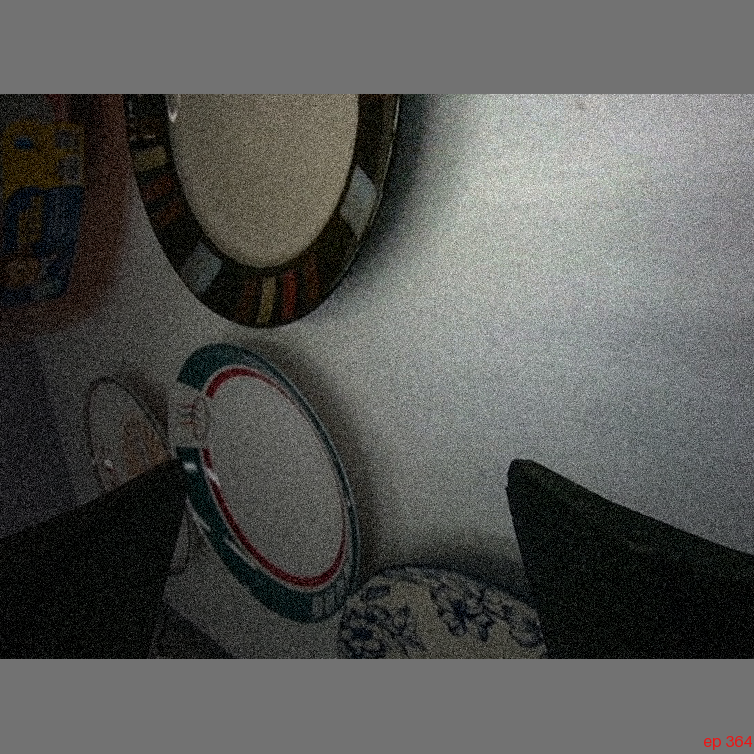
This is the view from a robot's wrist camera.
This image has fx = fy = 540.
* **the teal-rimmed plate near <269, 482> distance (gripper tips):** 25 cm
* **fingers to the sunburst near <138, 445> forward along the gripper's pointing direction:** 23 cm
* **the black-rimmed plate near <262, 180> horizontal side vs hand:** left
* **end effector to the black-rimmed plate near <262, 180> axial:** 20 cm
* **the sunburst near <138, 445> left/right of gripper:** left
